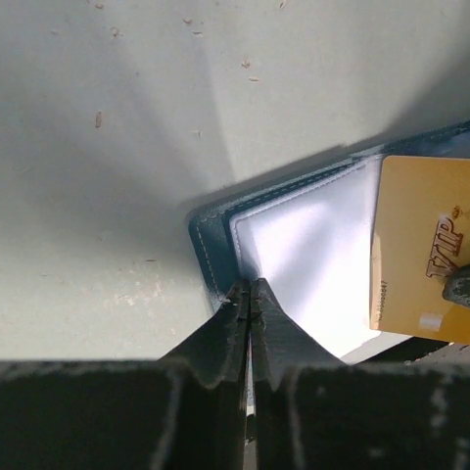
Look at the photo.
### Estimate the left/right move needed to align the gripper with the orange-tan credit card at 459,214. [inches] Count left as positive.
-3.0

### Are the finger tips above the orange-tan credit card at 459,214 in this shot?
no

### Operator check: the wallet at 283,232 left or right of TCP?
right

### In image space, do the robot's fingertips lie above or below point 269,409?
above

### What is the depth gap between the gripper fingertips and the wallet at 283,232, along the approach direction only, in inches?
0.5

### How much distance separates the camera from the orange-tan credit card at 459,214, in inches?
6.0

